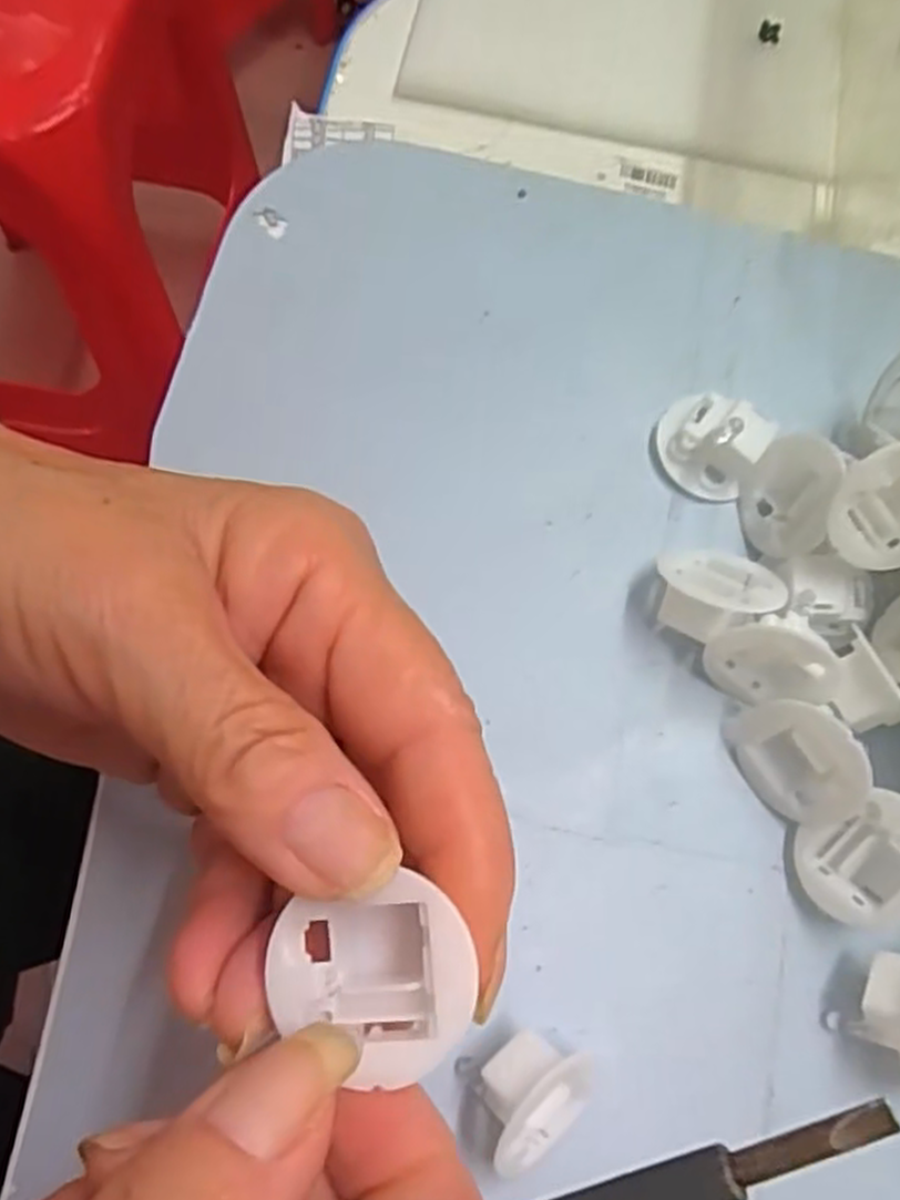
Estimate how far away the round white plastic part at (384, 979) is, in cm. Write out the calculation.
Endpoints: (399, 869), (399, 1089)
Real size ≈ 3.4 cm
Apparent size = 1089 − 869 = 220 px
Focal length ≈ 880 px
Distance = focal length × real size ÷ apparent size = 880 × 3.4 ÷ 220 = 13.6 cm
